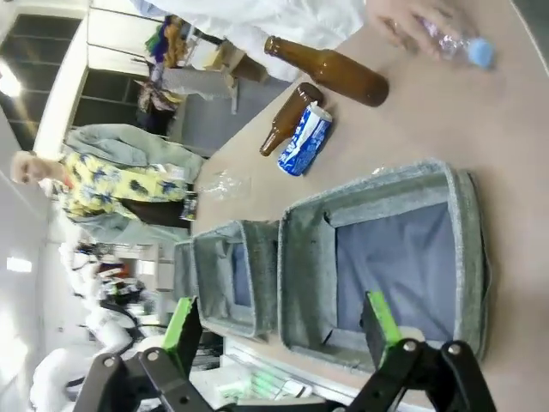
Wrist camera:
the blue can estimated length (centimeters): 13.1
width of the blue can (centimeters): 5.3
